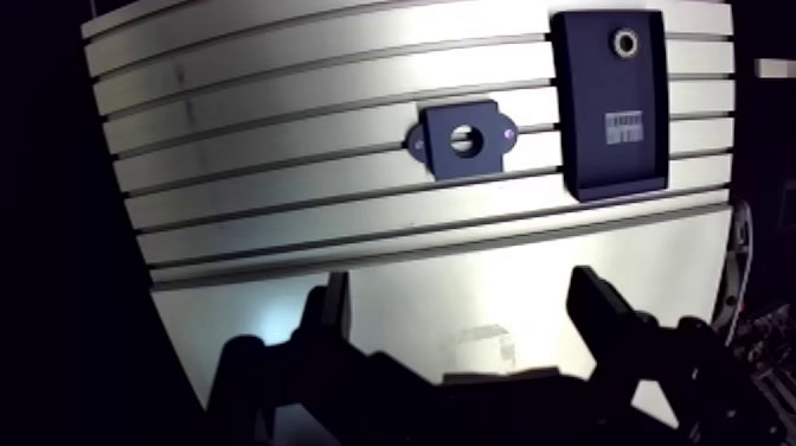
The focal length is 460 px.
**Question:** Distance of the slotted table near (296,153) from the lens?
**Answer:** That's 48.4 centimetres.

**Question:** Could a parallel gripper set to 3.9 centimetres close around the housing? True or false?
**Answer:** false

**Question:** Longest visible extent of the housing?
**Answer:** About 12.4 centimetres.

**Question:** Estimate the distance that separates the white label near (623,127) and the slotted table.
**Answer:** ~37.2 centimetres

